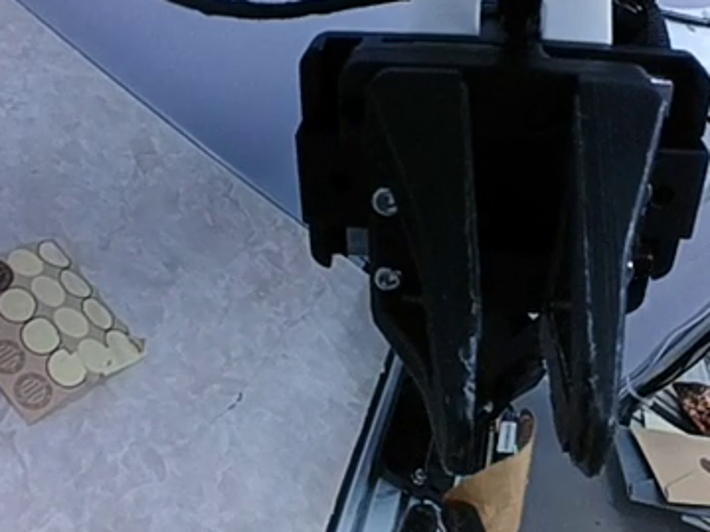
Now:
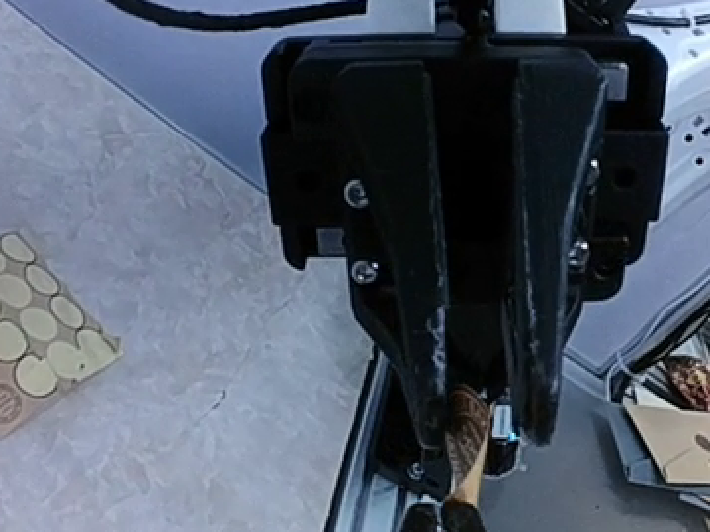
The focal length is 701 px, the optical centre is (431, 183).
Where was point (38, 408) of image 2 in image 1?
[67, 398]
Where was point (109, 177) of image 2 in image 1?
[142, 193]
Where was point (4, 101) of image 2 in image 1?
[45, 120]
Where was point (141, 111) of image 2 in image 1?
[173, 134]
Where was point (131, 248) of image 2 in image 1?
[159, 259]
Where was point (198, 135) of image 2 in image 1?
[227, 158]
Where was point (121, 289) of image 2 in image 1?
[149, 296]
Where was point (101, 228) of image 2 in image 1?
[132, 240]
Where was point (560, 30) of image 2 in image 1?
moved
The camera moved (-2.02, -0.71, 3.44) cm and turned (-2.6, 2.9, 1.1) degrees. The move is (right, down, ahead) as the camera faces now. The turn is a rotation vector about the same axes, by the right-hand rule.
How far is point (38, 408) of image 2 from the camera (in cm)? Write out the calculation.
Match in image 1: (67, 398)
Lens distortion: too large to triangulate
Depth by eye ≈ 34.0 cm
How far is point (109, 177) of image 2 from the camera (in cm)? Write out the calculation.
Match in image 1: (142, 193)
Lens distortion: too large to triangulate
Depth by eye ≈ 52.5 cm
